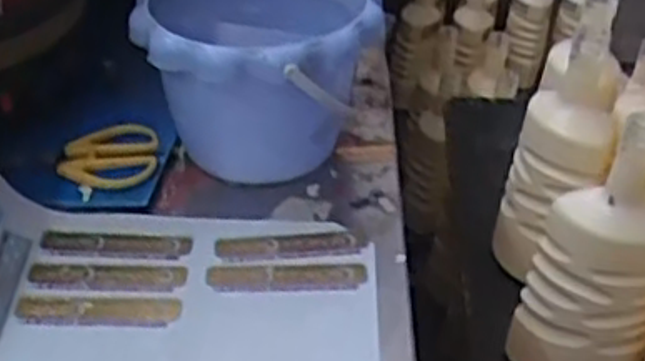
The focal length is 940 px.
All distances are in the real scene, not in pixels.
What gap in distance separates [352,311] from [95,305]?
145 mm

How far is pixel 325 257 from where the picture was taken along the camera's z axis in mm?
569

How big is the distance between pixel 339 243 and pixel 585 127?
0.378m

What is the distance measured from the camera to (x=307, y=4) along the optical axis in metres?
0.655

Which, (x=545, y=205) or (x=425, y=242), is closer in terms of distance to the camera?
(x=545, y=205)

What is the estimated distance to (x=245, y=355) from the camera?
1.656ft

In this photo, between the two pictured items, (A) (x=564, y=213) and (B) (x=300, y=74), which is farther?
(A) (x=564, y=213)

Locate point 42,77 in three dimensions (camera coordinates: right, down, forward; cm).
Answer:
(-20.3, -7.5, 67.4)

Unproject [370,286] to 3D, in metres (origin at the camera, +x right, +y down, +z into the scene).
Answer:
(0.028, 0.061, 0.543)

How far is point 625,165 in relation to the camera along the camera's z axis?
2.373 ft

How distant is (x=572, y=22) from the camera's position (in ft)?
7.261

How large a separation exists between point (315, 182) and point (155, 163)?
0.352 ft

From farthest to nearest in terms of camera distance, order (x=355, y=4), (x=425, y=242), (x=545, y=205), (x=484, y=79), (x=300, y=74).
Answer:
1. (x=484, y=79)
2. (x=425, y=242)
3. (x=545, y=205)
4. (x=355, y=4)
5. (x=300, y=74)

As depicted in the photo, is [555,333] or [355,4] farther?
[555,333]

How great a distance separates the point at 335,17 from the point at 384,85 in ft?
0.361

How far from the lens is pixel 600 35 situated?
33.67 inches

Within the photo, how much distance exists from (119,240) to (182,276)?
2.13 inches

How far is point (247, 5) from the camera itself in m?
0.650

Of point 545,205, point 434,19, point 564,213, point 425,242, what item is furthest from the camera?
point 434,19

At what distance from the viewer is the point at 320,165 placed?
634 mm

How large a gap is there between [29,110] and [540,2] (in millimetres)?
1604

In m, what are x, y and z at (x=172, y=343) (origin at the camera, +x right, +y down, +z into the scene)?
(-0.081, 0.089, 0.507)

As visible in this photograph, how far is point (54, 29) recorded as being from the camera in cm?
67.2
